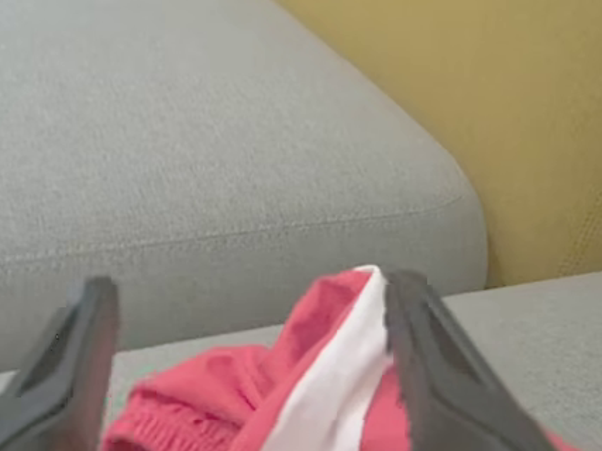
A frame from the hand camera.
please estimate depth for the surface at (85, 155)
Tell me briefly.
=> I'd estimate 46.9 cm.
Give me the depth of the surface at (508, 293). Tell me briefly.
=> Looks like 42.8 cm.
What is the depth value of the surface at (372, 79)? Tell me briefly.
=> The surface at (372, 79) sits about 77.7 cm away.
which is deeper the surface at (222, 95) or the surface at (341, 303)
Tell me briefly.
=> The surface at (222, 95) is further away.
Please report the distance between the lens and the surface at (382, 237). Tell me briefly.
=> I'd estimate 52.6 cm.
